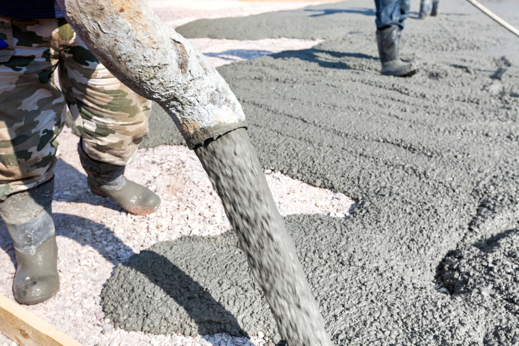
Edge to edge, the rubber boot located at (x=117, y=185) spans 0.13 metres.
Taking its longest dimension, the rubber boot located at (x=117, y=185) measures about 0.37 metres.
